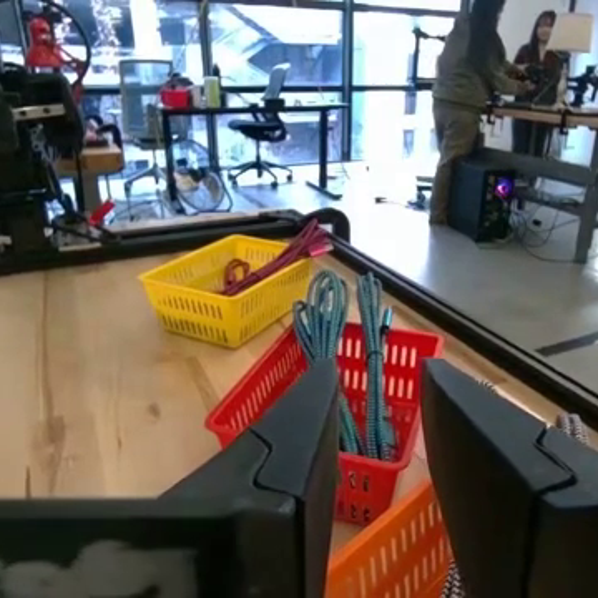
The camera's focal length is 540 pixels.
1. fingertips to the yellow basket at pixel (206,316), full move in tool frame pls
left 12.7 cm, down 12.7 cm, forward 34.1 cm
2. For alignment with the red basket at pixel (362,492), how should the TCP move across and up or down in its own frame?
right 0.2 cm, down 13.7 cm
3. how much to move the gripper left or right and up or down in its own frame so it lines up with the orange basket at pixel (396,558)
right 1.3 cm, down 12.8 cm
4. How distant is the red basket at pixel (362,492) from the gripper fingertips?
18.8 cm
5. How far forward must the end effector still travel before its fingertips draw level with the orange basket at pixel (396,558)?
7.8 cm
